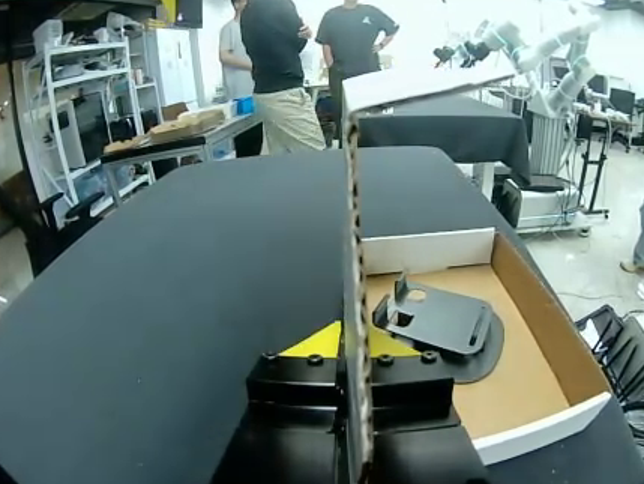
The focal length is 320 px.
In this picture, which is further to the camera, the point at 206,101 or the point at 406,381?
the point at 206,101

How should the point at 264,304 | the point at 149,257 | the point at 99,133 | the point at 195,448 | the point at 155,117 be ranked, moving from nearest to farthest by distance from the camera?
1. the point at 195,448
2. the point at 264,304
3. the point at 149,257
4. the point at 99,133
5. the point at 155,117

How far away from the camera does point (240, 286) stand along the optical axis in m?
0.318

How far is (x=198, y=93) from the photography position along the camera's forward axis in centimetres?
394.6

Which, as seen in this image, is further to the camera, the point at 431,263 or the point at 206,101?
the point at 206,101

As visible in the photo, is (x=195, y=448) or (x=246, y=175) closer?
(x=195, y=448)

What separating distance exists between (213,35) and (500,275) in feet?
17.132

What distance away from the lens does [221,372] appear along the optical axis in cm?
22.5

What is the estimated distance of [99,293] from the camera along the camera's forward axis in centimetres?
32.4

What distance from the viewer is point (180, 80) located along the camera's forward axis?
3.496m

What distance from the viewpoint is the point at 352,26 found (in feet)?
6.706

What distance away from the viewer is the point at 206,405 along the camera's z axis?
0.649 ft

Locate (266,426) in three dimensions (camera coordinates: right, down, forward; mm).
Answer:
(-15, 46, 69)

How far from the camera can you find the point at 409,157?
625 millimetres

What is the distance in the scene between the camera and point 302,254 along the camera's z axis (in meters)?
0.356

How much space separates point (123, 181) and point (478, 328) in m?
3.415

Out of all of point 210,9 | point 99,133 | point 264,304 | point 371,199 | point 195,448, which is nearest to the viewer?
point 195,448

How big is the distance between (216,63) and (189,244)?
4.840 metres

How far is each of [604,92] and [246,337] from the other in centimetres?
565.2

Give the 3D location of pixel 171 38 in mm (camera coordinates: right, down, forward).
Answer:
(-2001, -2523, 3101)

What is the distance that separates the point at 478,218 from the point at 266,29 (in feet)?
4.711

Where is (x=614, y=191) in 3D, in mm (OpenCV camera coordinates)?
(2549, -373, 1858)

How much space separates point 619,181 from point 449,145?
2.586m
